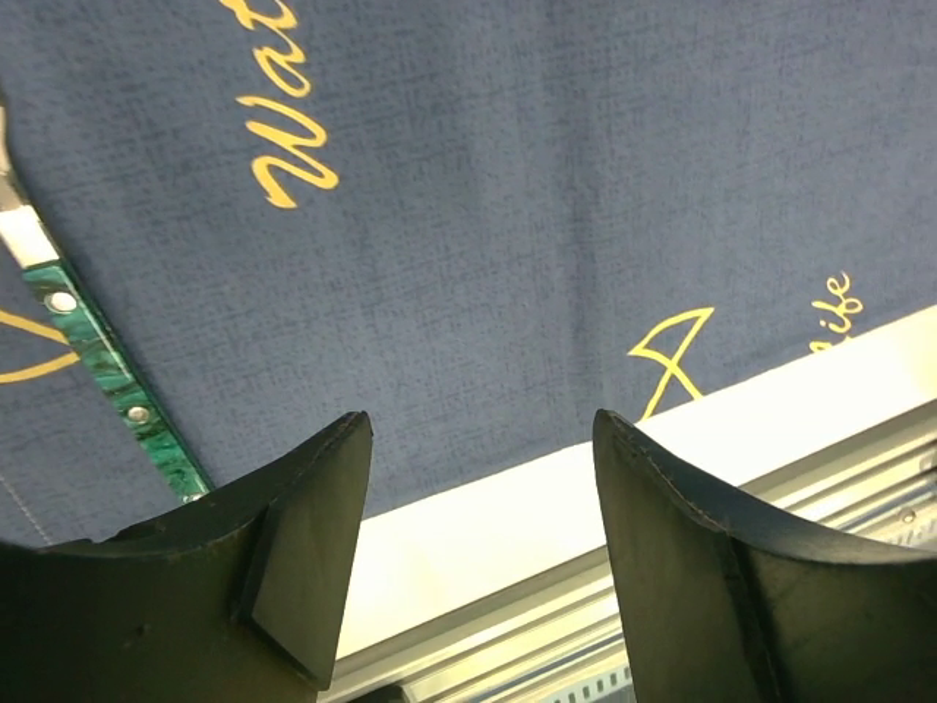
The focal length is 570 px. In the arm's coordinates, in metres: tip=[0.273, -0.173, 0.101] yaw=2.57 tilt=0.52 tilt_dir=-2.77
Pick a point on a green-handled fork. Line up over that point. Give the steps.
Green-handled fork: pixel (50, 279)
Where the gripper would land: (413, 312)
Offset right in the picture ≈ -0.112 m
Offset up in the picture ≈ 0.029 m
Picture right, in the arm's axes = (cos(yaw), sin(yaw)) = (cos(2.57), sin(2.57)) = (-0.841, 0.541)
Picture up, in the arm's axes = (-sin(yaw), cos(yaw)) = (-0.541, -0.841)
Move = offset right · picture right + offset up · picture up = -0.112 · (-0.841, 0.541) + 0.029 · (-0.541, -0.841) = (0.079, -0.085) m
Target = tip + move = (0.273, -0.173) + (0.079, -0.085) = (0.352, -0.258) m
Distance to move = √(0.079² + (-0.085)²) = 0.116 m
Lined up to begin with (within 0.02 m)? 0.116 ≥ 0.02, so no
